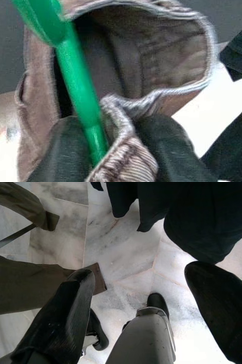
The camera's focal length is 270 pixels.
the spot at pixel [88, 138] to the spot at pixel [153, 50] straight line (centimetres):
5.6
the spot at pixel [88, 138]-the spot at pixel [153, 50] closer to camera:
spot at pixel [88, 138]
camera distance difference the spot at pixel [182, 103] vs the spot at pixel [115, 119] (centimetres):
2.2
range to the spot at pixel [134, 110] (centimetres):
8.0
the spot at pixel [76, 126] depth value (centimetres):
7.8
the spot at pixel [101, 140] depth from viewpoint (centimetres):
7.7
